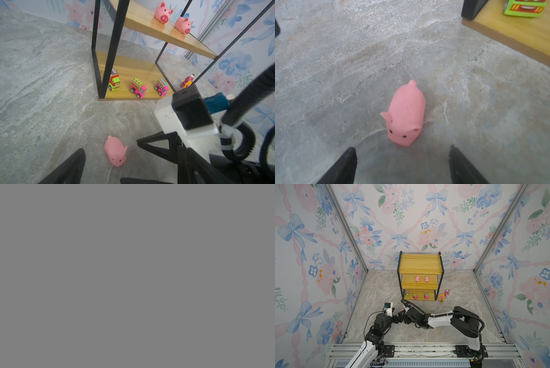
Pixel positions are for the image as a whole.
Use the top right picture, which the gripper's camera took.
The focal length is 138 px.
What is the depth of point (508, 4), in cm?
13.3
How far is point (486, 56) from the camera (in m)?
0.141
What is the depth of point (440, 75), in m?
0.142
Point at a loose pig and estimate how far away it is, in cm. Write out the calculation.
Position in the image: (405, 115)
Opposite edges: (390, 102), (423, 125)
Size in the image = √((423 - 390)² + (125 - 102)²) = 40 px
Actual size ≈ 3.1 cm
Depth = focal length × actual size / size in the image = 138 × 3.1 / 40 = 10.7 cm
